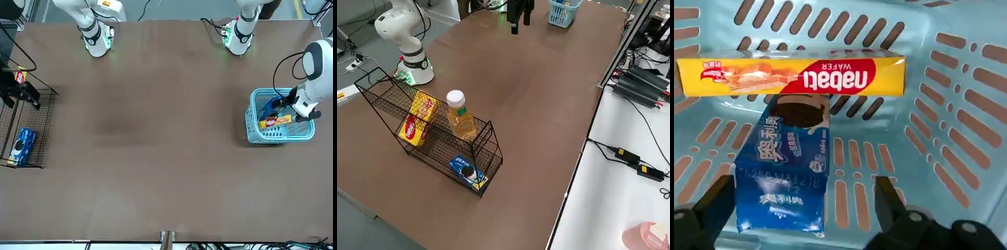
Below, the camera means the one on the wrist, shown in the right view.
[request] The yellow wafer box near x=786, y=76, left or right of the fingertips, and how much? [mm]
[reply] left 21
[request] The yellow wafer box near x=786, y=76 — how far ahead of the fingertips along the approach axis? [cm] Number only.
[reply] 6.0
